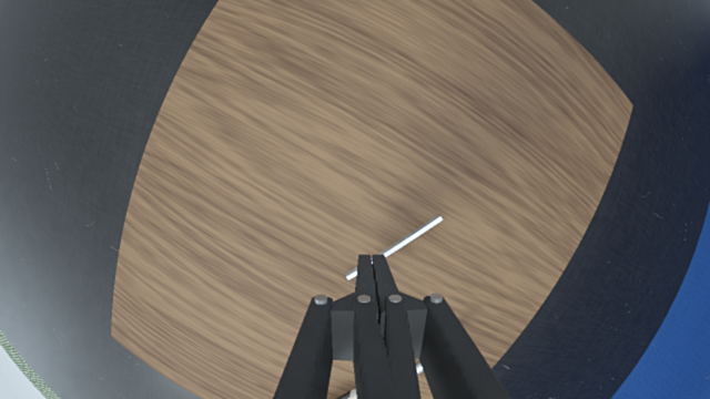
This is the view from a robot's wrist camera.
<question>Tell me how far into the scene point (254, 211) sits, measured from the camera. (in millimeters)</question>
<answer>Approximately 162 millimetres</answer>
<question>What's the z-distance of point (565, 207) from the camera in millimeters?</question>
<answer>Approximately 163 millimetres</answer>
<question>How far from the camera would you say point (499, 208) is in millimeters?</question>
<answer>Approximately 163 millimetres</answer>
